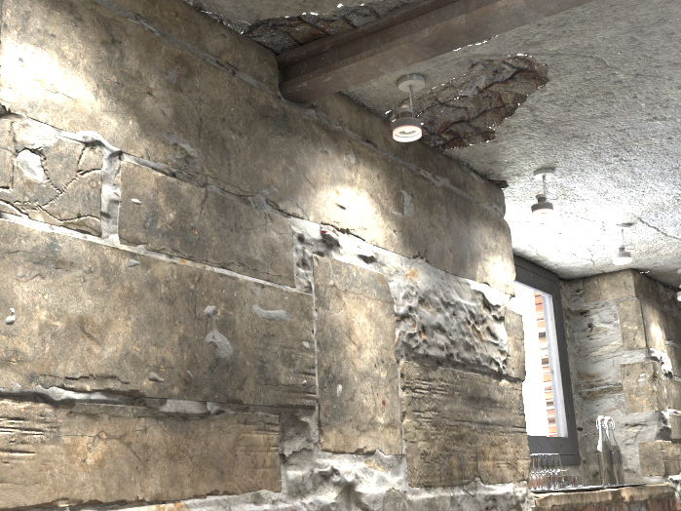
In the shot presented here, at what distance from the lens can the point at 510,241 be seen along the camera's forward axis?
3104 mm

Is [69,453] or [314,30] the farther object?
[314,30]

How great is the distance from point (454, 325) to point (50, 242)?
4.68 feet

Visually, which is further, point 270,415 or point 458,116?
point 458,116

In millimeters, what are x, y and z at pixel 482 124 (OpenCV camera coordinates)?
(430, -396, 2611)

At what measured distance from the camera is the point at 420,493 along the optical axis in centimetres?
227

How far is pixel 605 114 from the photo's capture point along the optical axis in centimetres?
256

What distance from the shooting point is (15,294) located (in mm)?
1362

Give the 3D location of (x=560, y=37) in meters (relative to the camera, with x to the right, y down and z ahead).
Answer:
(0.54, -0.53, 2.10)

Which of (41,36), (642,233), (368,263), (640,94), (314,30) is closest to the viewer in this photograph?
(41,36)

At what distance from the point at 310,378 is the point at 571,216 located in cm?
193

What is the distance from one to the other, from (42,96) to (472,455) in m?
1.64

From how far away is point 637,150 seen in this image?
286 centimetres

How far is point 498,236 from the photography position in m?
3.02

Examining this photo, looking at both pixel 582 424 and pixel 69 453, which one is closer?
pixel 69 453

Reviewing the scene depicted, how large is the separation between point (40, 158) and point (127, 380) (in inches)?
16.2

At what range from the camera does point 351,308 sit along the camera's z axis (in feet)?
7.09

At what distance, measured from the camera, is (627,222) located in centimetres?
366

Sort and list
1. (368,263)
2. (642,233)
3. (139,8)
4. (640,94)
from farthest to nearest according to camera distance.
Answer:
(642,233), (640,94), (368,263), (139,8)

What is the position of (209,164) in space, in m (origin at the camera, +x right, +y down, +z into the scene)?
(-0.28, -0.19, 1.82)

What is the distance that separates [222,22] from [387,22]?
0.38 metres

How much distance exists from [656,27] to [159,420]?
1.47 m

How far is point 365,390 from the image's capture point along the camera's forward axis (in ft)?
7.04
